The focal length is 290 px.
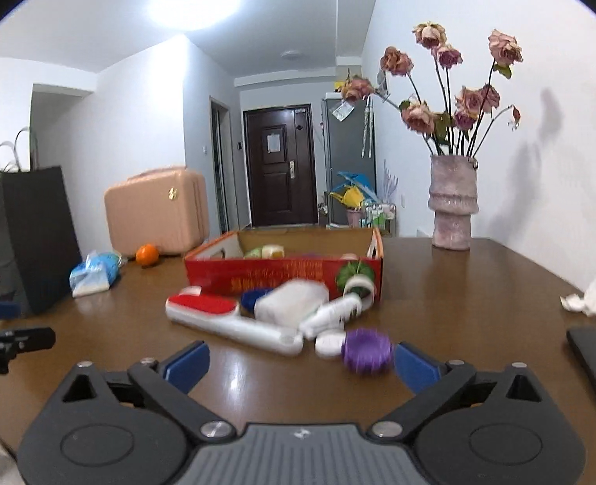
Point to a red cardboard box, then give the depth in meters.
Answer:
[283,273], 0.433 meters

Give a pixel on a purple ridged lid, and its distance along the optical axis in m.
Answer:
(367, 351), 0.267 m

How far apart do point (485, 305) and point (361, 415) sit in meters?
0.288

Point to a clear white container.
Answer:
[291,302]

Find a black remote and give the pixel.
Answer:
(594, 363)

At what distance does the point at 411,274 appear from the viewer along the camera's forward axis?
0.523 meters

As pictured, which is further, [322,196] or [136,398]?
[322,196]

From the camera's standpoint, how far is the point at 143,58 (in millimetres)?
2542

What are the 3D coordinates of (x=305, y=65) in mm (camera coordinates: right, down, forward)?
(104, -2811, 3976)

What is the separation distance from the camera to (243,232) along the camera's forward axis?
26.56 inches

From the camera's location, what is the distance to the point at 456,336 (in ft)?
1.001

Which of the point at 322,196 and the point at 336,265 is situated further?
the point at 322,196

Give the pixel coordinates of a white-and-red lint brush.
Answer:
[232, 320]

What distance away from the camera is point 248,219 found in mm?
5100

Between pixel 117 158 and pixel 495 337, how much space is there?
11.910ft

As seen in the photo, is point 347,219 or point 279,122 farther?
point 279,122

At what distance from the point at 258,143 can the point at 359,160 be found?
2367 millimetres

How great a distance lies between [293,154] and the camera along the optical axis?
15.940ft

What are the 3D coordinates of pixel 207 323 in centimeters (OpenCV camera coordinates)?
(-11.8, 10.2, 35.4)

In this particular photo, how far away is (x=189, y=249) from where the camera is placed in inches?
29.66

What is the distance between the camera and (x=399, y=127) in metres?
1.944

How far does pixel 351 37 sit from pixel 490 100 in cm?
304.7

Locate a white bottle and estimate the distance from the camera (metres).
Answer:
(334, 312), 0.350 metres
